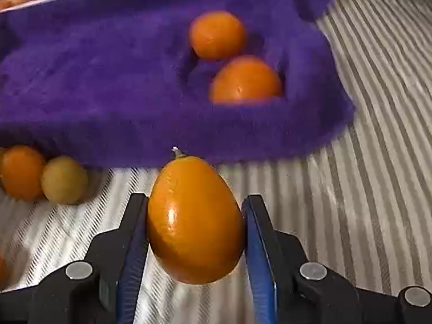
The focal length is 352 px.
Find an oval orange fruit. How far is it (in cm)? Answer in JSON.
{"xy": [195, 219], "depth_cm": 9.9}
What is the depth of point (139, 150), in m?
0.19
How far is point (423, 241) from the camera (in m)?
0.13
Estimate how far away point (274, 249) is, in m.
0.09
